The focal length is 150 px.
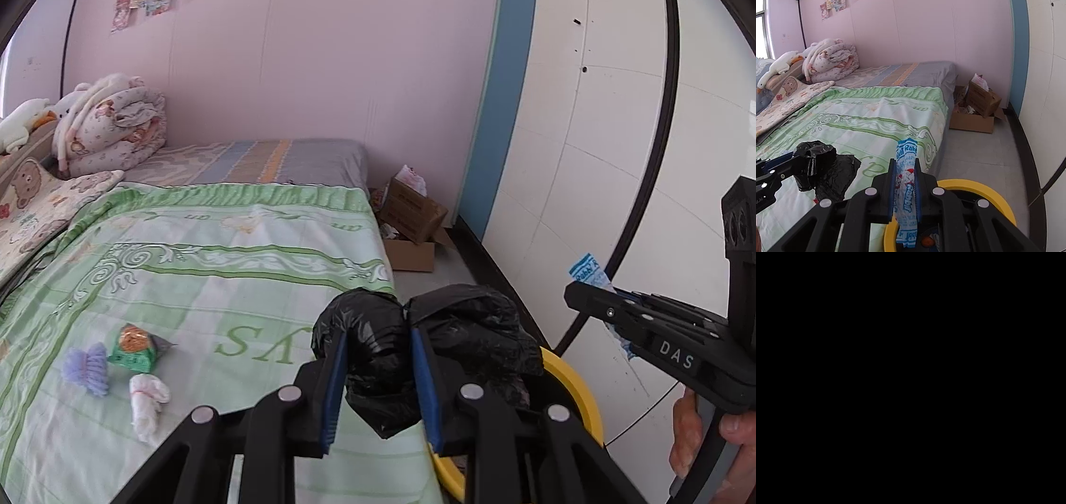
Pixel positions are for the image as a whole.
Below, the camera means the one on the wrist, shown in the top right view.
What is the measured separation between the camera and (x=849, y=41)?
1.582 m

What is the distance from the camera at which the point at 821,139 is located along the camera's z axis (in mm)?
504

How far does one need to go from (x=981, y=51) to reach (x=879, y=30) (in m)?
1.126

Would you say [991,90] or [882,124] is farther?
[991,90]

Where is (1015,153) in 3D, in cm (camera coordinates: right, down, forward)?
(87.5, 22.7, 98.9)

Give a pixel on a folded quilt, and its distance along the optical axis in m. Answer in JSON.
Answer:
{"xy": [831, 63], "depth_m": 1.281}

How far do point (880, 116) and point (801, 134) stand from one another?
0.406 meters

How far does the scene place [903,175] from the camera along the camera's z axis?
0.099m

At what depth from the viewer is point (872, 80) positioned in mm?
1150

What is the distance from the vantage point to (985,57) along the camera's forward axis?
48.03 inches

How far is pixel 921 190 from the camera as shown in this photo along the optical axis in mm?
78

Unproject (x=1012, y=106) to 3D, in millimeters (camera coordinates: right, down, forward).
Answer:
(1029, -194, 1222)

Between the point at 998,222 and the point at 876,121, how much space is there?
535 millimetres

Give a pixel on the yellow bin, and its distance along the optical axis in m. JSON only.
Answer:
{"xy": [995, 192], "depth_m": 0.272}

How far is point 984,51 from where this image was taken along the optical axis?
118.9cm

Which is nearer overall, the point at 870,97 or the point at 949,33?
the point at 870,97

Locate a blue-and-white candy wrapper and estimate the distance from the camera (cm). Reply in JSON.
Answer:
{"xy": [906, 197], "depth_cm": 9.1}

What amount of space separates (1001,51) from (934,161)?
4.283 feet

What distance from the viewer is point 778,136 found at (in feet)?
1.843

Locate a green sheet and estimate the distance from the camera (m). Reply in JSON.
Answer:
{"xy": [867, 118], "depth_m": 0.595}

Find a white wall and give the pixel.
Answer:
(1059,89)

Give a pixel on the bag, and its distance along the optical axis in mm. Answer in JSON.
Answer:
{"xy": [826, 169], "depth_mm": 134}

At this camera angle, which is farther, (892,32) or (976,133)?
(892,32)
